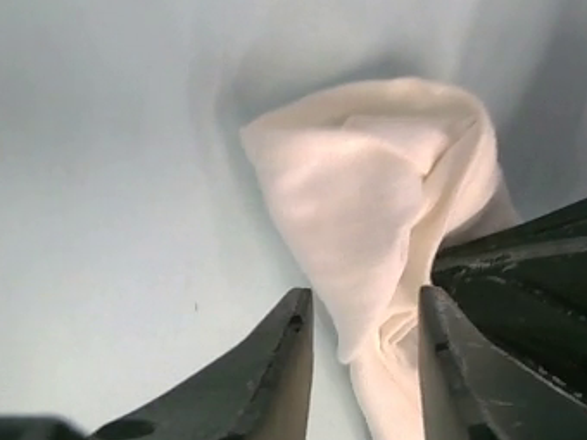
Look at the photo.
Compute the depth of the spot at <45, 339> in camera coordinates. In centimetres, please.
Measured from the camera, the spot at <45, 339> is 19.2cm away.
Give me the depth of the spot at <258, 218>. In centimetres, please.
In this image, the depth of the spot at <258, 218> is roughly 20.5cm.
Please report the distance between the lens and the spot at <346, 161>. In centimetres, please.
Along the camera's viewing axis, the spot at <346, 161> is 18.8cm out.
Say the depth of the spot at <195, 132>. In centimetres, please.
The spot at <195, 132> has a depth from the camera of 18.8cm.
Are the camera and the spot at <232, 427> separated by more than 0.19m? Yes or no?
No
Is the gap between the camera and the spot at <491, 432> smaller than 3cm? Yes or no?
No
